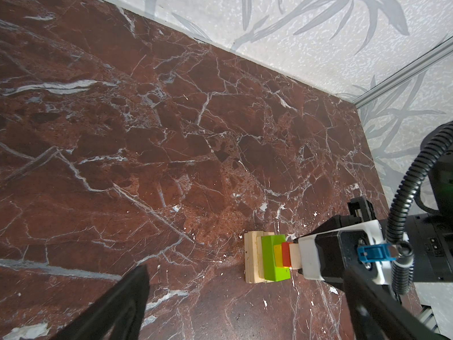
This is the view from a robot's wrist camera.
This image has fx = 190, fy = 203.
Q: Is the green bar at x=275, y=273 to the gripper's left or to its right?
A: I'd say right.
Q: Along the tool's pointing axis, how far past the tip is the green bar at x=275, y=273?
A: Approx. 5.0 inches.
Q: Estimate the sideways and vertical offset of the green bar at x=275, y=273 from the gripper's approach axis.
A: It's 1.7 inches to the right and 6.7 inches down in the gripper's frame.
